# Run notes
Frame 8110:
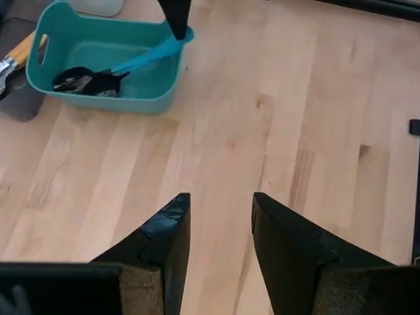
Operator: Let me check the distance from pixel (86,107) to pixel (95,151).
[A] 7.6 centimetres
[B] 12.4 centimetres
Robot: A
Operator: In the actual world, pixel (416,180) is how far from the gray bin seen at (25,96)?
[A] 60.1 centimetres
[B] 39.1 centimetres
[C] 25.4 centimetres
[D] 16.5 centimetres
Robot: A
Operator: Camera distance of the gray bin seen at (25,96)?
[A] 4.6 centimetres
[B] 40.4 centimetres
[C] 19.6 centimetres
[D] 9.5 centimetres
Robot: B
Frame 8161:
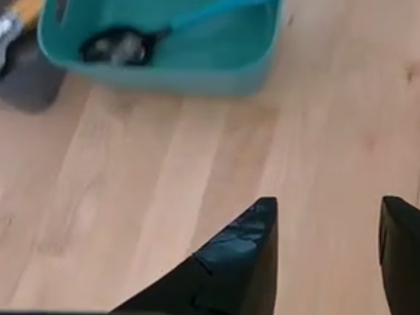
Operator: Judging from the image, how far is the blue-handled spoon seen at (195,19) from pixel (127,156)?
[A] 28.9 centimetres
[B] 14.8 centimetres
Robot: B
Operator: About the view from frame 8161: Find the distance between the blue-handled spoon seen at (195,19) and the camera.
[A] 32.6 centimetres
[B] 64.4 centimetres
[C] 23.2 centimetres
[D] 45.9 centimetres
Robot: D
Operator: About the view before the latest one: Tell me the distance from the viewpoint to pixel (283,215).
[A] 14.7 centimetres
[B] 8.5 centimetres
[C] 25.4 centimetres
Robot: B
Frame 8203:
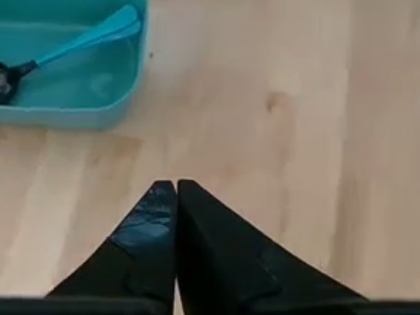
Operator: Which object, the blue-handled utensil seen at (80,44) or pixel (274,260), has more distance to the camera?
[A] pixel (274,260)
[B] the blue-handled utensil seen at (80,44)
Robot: B
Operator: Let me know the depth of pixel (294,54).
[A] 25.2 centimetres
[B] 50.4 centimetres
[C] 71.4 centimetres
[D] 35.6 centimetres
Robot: B
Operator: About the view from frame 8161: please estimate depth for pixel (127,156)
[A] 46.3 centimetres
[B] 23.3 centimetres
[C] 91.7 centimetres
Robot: A
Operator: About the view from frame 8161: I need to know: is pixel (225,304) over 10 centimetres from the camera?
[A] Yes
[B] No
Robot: B
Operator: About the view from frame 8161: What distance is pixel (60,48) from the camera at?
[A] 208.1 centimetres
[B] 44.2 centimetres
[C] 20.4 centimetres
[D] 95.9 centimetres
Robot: B
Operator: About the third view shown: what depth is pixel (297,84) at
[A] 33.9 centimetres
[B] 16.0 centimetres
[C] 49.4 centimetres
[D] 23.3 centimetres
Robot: C
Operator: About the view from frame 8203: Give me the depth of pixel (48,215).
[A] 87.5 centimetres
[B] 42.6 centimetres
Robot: B
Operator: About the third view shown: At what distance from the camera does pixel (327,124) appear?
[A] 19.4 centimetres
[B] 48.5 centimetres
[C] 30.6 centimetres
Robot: B
